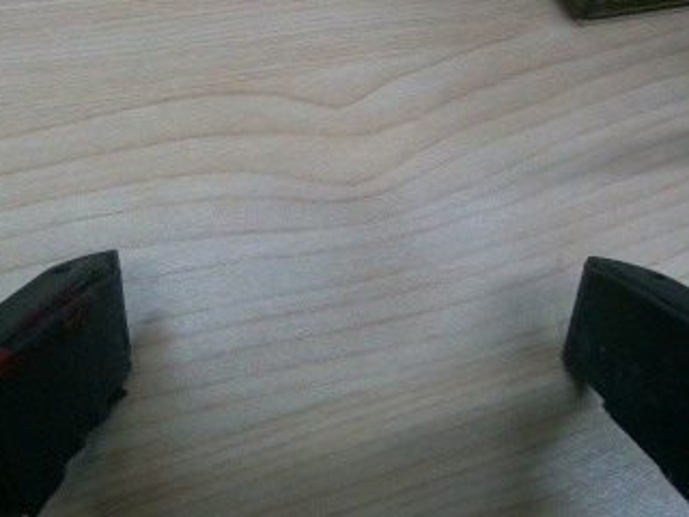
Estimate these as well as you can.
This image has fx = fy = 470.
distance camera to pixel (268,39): 145mm
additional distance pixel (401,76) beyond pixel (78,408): 76mm
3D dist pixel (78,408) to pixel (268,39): 120mm
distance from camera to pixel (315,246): 127mm
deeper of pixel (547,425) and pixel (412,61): pixel (412,61)
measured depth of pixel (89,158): 123mm
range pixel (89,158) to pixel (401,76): 96mm
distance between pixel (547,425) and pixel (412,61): 113mm
